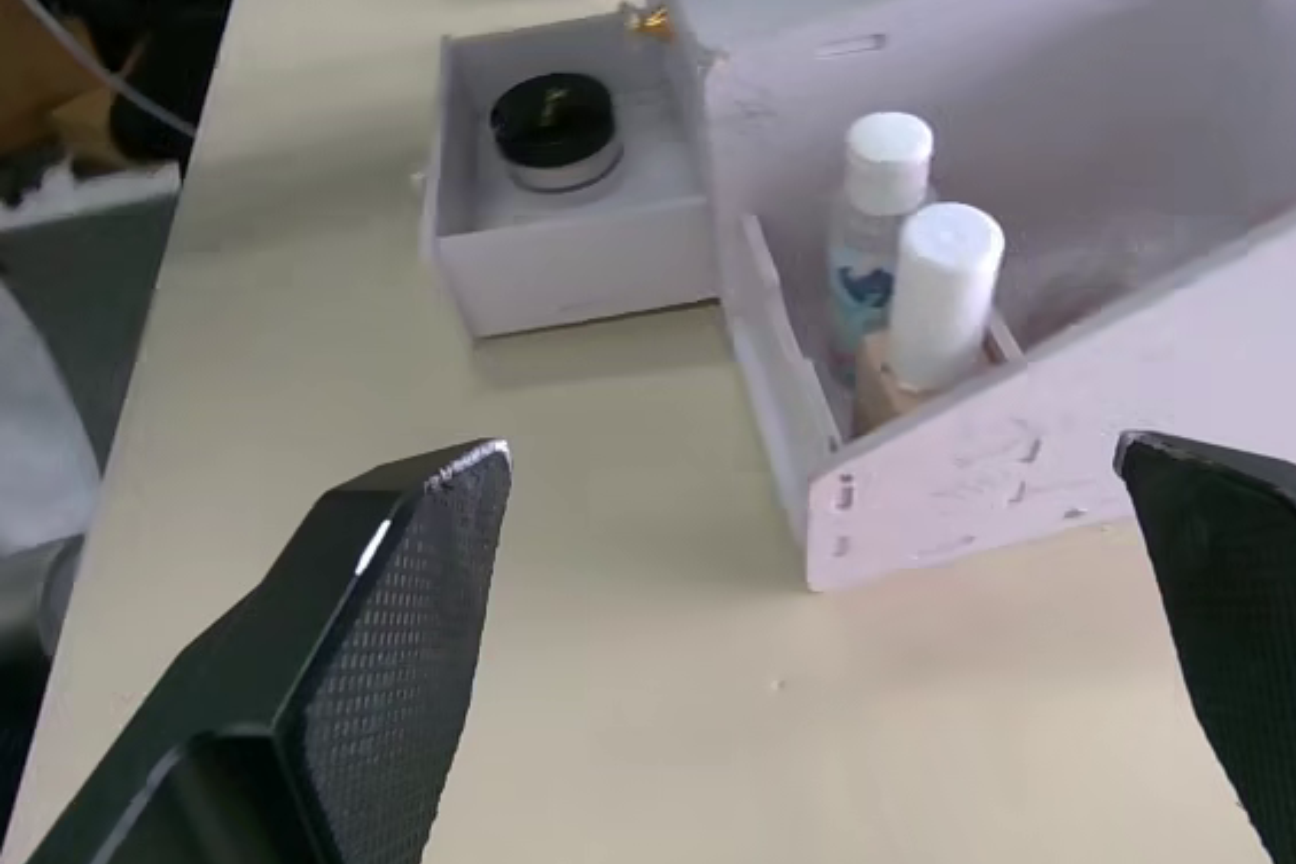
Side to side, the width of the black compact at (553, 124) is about 4.9 cm.
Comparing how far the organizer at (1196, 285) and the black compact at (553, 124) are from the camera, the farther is the black compact.
